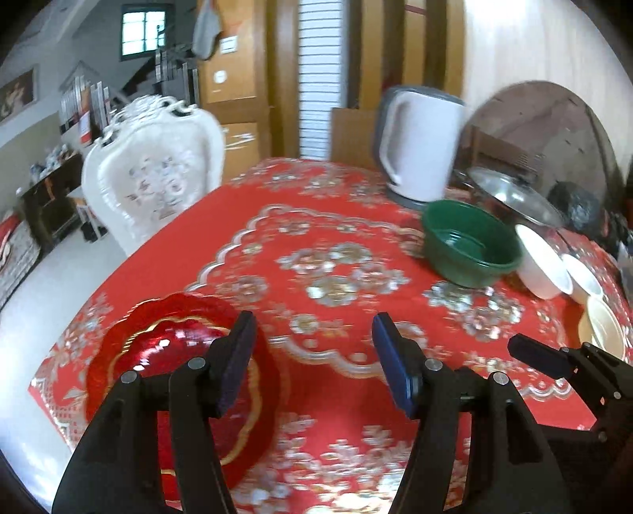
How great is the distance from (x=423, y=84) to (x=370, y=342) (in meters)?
0.980

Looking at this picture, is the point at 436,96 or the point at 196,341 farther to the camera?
the point at 436,96

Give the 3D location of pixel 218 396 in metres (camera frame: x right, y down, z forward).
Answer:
(-0.030, 0.043, 0.064)

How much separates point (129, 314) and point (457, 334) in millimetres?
360

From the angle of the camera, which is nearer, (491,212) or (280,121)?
(491,212)

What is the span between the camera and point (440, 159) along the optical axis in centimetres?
38.5

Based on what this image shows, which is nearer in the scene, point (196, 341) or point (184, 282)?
point (196, 341)

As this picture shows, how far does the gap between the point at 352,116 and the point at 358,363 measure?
3.115ft

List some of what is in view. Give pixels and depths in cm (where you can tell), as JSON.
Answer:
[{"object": "red scalloped plate", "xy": [158, 348], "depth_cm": 19.9}, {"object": "glass pot lid", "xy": [510, 194]}, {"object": "green bowl", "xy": [471, 241], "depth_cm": 36.1}, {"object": "white ornate chair", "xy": [154, 166], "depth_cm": 57.9}, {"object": "white electric kettle", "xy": [423, 146], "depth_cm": 37.6}, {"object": "red patterned tablecloth", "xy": [328, 245], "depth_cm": 35.8}]

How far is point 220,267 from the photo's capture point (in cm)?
32.1

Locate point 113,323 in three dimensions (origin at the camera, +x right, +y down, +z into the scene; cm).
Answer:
(-26.4, 8.4, 23.4)

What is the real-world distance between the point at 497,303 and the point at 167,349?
0.410 meters

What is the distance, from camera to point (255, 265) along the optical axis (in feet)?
1.065

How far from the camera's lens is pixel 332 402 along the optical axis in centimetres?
18.9

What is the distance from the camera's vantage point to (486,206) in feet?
1.276

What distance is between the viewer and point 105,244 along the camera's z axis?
5.184ft

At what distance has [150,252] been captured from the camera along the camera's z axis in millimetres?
344

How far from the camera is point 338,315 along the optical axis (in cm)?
26.4
